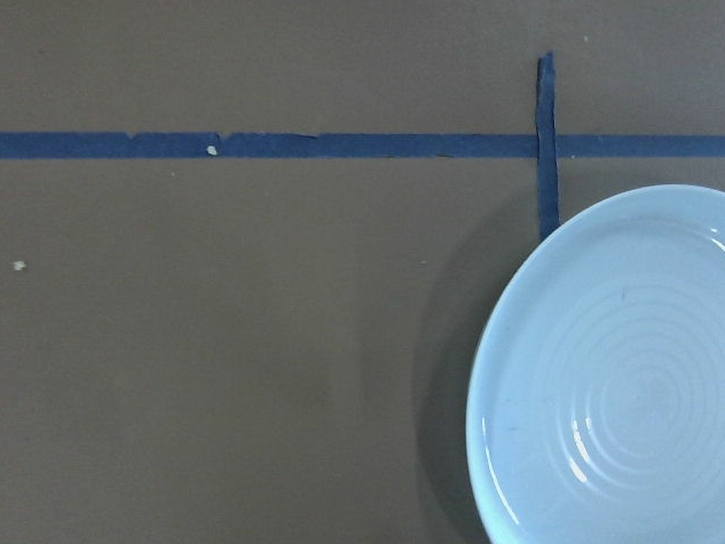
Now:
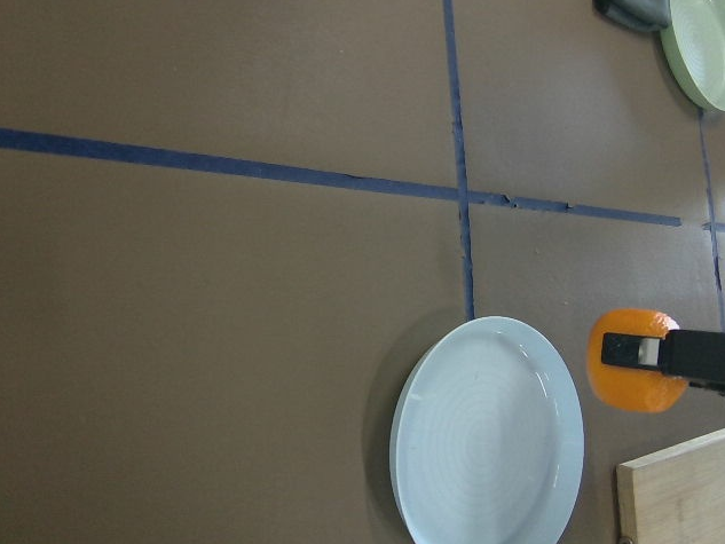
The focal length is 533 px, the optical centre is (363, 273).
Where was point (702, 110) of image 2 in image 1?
out of view
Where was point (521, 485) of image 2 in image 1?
out of view
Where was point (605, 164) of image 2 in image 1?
out of view
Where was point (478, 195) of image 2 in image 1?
out of view
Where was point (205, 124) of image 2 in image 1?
out of view
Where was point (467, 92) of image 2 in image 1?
out of view
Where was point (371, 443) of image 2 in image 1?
out of view
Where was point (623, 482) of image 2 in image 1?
out of view
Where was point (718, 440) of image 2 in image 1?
out of view
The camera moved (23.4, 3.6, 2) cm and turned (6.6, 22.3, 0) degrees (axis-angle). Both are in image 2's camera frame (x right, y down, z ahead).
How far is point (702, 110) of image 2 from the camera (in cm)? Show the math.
In image 1: out of view, so can't triangulate
Estimated depth ~ 65.0 cm
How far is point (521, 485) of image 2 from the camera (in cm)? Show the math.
In image 1: out of view, so can't triangulate
Estimated depth ~ 41.4 cm
